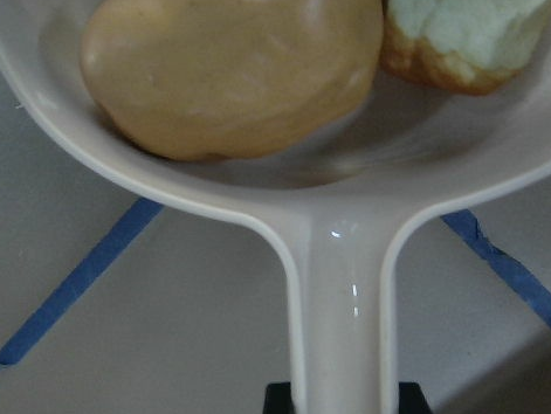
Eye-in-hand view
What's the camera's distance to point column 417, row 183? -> approximately 6.3 in
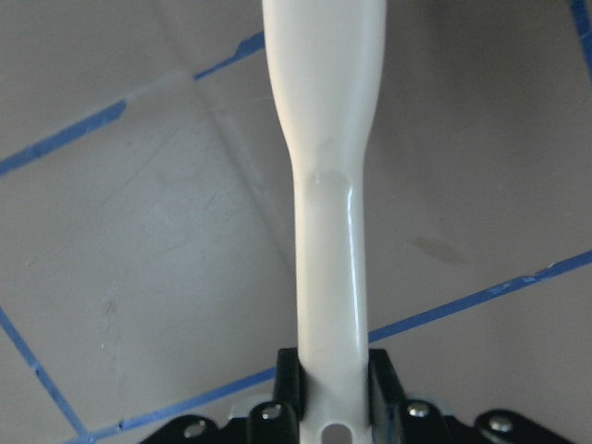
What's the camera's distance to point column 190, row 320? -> approximately 13.1 in
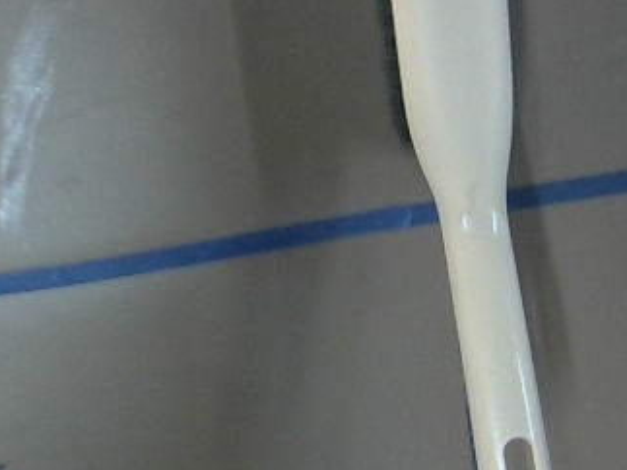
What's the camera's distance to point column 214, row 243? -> approximately 12.2 in
